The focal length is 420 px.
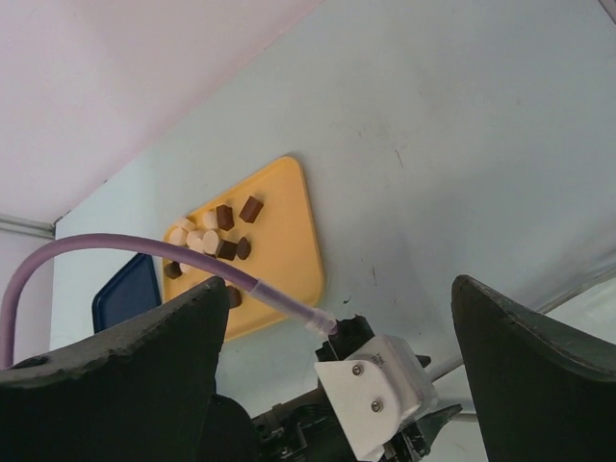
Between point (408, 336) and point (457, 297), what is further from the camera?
point (408, 336)

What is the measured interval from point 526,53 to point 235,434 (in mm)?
446

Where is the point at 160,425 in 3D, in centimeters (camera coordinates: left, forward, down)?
(3.3, 9.7, 4.4)

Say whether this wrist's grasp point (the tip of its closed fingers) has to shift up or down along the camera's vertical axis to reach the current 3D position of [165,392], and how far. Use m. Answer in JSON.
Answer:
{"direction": "down", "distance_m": 0.020}

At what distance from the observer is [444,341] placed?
0.406 m

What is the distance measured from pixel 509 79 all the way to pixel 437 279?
0.744 ft

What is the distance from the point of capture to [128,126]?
2.663 ft

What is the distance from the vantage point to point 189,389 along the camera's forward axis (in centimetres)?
11.3

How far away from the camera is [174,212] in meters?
0.744

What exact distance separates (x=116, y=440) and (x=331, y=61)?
0.593 metres

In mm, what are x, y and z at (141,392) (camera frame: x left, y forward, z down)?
(34, 89, 34)

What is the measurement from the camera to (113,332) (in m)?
0.098

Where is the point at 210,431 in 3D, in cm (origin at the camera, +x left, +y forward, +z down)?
(4.4, 19.2, 9.1)

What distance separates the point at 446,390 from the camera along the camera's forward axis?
39.5 cm

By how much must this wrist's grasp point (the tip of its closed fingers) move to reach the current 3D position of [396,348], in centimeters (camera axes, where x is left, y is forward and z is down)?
(-3.3, 5.6, 4.1)

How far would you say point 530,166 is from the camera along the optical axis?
0.390m

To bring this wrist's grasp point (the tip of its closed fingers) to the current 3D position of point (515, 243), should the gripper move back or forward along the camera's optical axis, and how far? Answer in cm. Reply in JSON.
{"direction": "forward", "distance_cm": 23.5}

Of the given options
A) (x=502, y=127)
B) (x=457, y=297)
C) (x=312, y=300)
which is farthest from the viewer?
(x=312, y=300)

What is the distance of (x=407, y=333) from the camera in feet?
1.416

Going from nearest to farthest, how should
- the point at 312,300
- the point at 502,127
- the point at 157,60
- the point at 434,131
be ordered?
the point at 502,127, the point at 434,131, the point at 312,300, the point at 157,60

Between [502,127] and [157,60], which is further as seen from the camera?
[157,60]

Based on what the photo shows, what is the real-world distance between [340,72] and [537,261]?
1.205 feet

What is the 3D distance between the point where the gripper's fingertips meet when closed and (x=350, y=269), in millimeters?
349

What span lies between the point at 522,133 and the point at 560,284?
0.511 feet

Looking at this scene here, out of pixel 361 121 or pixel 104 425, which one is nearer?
pixel 104 425

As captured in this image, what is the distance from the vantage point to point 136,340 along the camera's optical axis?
0.300ft

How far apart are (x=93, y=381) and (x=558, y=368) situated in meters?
0.081
